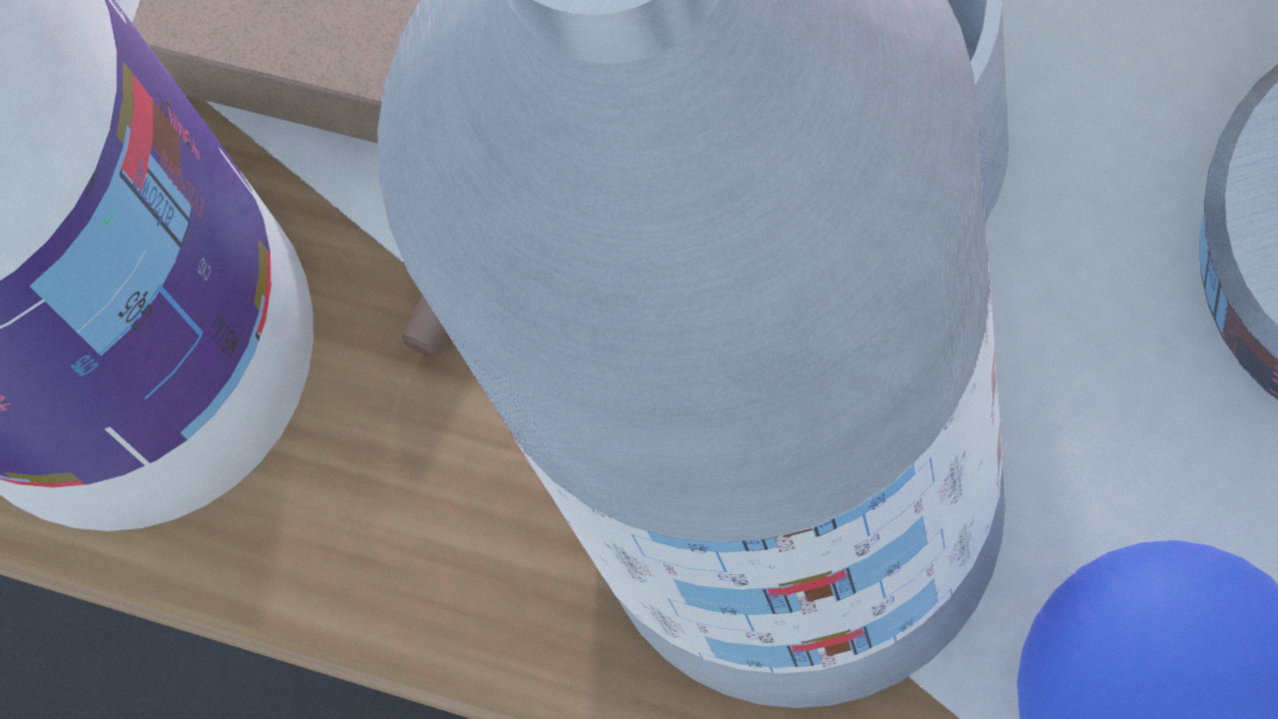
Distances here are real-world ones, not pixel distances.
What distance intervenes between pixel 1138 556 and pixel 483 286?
8.60 inches

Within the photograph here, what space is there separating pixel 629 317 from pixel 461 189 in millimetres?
29

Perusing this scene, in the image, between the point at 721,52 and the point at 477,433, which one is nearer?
the point at 721,52

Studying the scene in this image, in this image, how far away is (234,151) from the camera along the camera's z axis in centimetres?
72.2

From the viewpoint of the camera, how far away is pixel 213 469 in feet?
2.243

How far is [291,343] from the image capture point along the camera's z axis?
2.258 feet

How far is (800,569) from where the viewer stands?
0.544m

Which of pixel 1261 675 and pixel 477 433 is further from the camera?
pixel 477 433

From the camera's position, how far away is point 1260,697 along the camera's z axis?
1.967 ft

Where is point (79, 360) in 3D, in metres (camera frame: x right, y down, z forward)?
(-0.106, 0.000, 0.598)

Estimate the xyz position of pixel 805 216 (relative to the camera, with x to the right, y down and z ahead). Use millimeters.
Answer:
(22, -19, 426)

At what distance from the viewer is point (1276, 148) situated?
652 millimetres

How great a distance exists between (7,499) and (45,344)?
0.410ft

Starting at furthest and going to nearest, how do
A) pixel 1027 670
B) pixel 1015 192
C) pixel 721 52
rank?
pixel 1015 192
pixel 1027 670
pixel 721 52

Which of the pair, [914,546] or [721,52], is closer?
[721,52]

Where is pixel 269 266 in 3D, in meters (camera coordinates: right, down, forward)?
(-0.078, -0.020, 0.668)

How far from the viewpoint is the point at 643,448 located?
18.29 inches

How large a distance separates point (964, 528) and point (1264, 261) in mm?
98

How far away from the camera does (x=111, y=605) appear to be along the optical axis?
71.7 cm

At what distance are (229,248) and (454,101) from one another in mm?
214

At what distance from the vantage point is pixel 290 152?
0.718 metres

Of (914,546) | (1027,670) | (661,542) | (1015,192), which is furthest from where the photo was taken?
(1015,192)

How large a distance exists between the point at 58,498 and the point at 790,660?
0.166m
